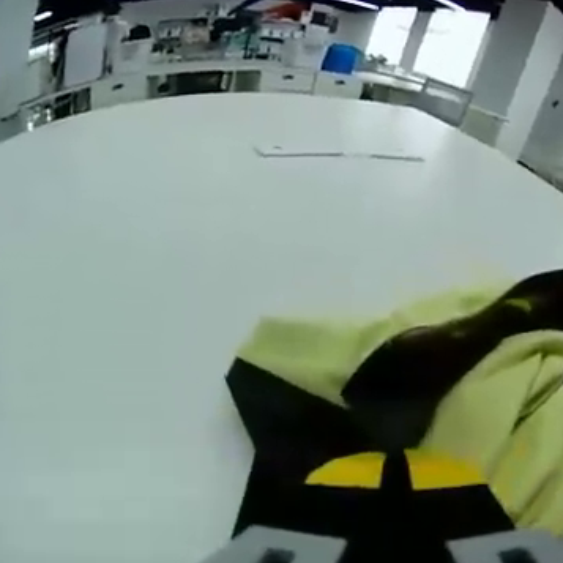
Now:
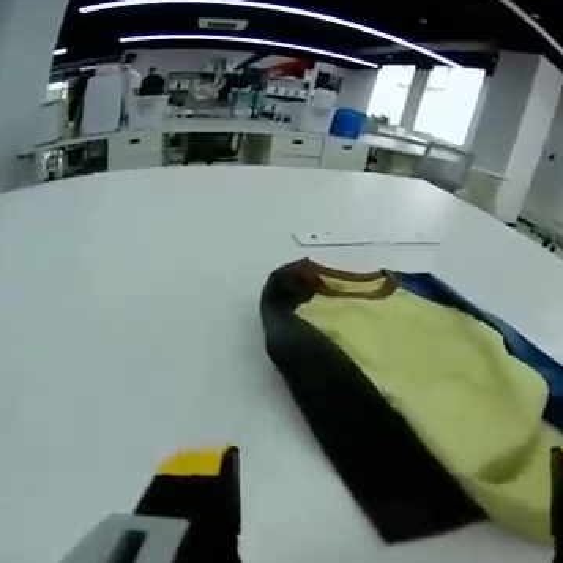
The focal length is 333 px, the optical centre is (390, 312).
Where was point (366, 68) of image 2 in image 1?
[365, 10]
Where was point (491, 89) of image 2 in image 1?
[495, 33]
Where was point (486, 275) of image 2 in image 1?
[472, 192]
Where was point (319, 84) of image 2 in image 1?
[313, 22]
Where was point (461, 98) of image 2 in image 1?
[463, 42]
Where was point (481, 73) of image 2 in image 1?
[486, 17]
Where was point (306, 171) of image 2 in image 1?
[288, 96]
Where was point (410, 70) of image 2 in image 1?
[411, 12]
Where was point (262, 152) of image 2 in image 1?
[251, 88]
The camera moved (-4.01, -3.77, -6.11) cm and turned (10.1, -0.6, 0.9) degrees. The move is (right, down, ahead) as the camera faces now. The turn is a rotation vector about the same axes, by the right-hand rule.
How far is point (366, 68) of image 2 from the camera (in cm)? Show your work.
In image 1: (365, 10)
Lens distortion: too large to triangulate
Depth by eye ≈ 641.4 cm
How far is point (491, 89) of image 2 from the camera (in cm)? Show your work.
In image 1: (495, 33)
Lens distortion: too large to triangulate
Depth by eye ≈ 387.0 cm
